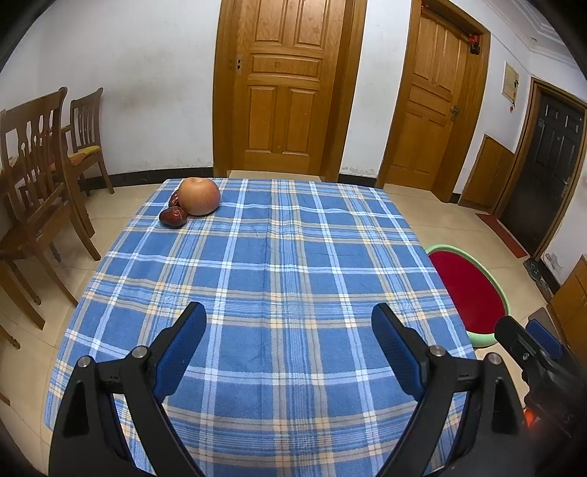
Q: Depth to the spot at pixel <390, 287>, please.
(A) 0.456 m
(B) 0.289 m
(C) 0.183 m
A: B
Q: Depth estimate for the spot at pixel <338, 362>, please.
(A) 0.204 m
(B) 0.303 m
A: A
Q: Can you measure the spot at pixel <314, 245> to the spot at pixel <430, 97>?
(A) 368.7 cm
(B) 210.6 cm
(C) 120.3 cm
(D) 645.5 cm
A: B
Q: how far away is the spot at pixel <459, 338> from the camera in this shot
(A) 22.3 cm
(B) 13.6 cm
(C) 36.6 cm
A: A
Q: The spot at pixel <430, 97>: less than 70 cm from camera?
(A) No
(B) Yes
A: A
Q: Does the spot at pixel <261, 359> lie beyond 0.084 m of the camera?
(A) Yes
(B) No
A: A
